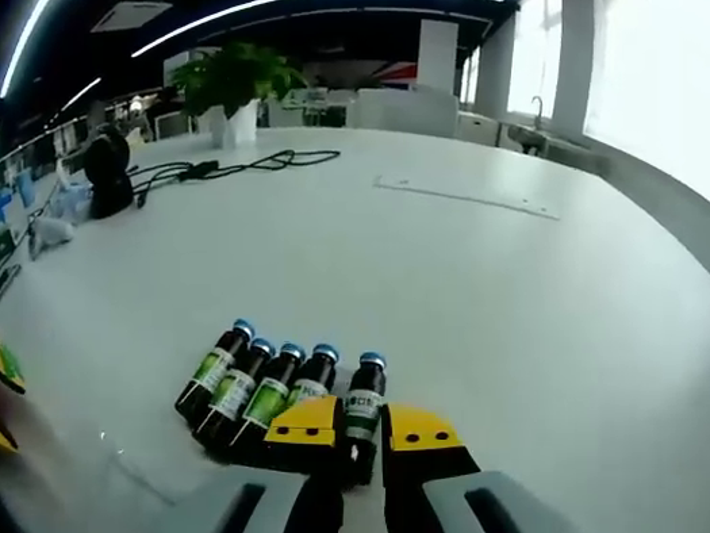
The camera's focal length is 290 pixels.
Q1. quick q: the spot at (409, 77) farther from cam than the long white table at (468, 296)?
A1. Yes

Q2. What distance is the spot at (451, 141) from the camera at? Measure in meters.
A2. Approximately 0.815 meters.

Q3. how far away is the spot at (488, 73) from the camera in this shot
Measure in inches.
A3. 147.3 inches.

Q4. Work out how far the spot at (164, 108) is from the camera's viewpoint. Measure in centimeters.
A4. Roughly 237.1 centimeters from the viewpoint.

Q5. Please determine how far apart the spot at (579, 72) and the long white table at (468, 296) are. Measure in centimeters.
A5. It's about 253.9 centimeters.

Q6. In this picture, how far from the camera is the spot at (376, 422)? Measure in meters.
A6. The camera is 0.099 meters from the spot at (376, 422).

